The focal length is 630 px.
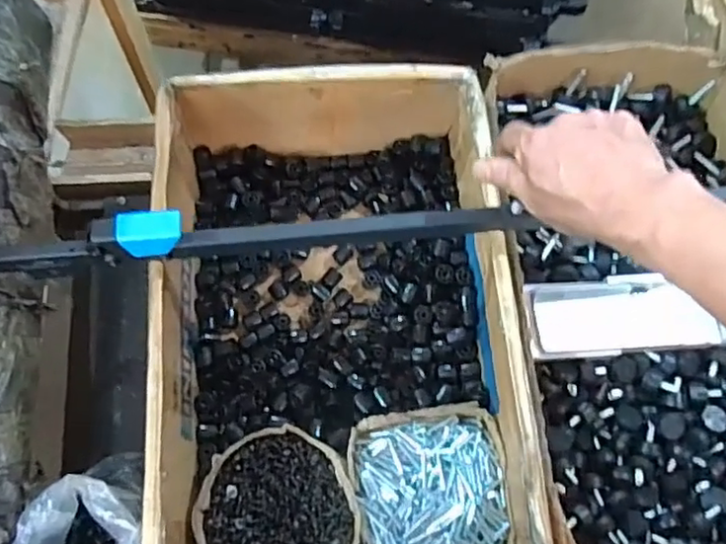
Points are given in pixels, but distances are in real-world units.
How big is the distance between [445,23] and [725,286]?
4.168 feet

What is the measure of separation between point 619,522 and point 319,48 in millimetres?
1350

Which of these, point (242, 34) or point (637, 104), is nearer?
point (637, 104)

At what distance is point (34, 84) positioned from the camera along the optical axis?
2.387 ft

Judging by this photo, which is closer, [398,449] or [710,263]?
[710,263]

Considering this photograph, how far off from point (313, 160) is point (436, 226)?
0.257 metres

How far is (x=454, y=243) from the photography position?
760 millimetres

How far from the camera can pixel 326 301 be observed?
77.6 centimetres

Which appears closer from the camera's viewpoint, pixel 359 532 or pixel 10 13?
pixel 359 532

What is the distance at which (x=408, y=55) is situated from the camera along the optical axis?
1607 mm

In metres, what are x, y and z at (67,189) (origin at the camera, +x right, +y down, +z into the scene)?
(-0.383, -0.107, 0.813)

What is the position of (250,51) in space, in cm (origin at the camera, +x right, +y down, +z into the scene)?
(-30.7, -59.5, 173.9)

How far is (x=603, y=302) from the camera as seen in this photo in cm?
72.5

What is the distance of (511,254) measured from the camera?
0.654 meters

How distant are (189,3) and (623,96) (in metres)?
1.208

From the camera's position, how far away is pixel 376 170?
0.813 metres

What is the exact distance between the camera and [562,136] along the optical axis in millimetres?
476

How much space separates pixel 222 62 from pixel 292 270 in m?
1.156

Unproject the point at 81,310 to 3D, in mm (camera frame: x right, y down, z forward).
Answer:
(-375, 52, 829)

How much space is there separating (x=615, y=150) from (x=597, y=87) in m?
0.411

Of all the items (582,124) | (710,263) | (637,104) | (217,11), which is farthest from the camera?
(217,11)

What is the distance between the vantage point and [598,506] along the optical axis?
0.658 meters

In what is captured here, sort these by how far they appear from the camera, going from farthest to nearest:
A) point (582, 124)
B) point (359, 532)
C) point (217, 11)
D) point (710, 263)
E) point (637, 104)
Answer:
1. point (217, 11)
2. point (637, 104)
3. point (359, 532)
4. point (582, 124)
5. point (710, 263)
